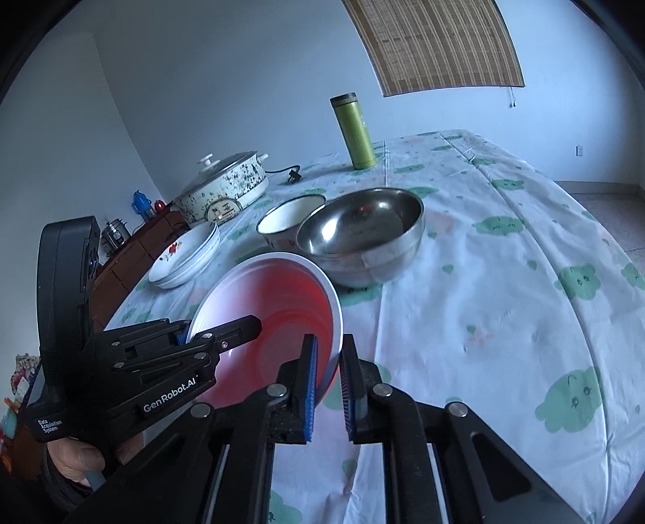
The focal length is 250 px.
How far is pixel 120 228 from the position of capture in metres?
1.612

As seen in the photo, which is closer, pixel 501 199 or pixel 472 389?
pixel 472 389

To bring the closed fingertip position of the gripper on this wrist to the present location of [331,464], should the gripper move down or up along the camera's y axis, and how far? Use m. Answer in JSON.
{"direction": "down", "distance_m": 0.085}

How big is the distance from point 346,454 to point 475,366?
0.346ft

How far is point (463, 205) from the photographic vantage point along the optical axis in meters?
0.290

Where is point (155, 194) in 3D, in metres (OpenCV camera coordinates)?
(-1.987, -0.976, 2.288)

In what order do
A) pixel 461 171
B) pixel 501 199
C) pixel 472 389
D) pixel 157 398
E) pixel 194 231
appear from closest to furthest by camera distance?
1. pixel 157 398
2. pixel 472 389
3. pixel 501 199
4. pixel 461 171
5. pixel 194 231

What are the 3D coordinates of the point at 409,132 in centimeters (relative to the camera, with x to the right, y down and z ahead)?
(63.0, -108.0, 154.3)

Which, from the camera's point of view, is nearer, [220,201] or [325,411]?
[325,411]

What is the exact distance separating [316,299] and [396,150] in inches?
22.97

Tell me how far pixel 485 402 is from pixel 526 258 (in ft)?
0.506

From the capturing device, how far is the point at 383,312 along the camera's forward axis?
0.211 meters

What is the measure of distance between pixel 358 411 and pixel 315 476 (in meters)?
0.103

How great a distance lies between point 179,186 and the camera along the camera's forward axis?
2248mm

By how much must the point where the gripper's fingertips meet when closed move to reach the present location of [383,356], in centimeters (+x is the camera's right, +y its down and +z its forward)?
(4.3, 2.3, 4.9)

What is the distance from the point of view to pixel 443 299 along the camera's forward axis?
0.643 feet

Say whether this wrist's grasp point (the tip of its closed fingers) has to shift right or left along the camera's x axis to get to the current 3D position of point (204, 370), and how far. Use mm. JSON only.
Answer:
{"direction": "left", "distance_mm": 61}

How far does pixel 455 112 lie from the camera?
132.8 centimetres

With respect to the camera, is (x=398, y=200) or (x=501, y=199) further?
(x=501, y=199)

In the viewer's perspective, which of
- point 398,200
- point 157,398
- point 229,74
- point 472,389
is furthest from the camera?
point 229,74

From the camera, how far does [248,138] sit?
1786mm

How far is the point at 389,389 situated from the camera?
0.078 meters

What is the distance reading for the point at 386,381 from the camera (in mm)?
161

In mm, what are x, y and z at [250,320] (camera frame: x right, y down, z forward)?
(-54, 31, 171)

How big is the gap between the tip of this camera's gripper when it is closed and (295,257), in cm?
5.7

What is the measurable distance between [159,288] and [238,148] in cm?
187.1

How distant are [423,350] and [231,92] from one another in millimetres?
2219
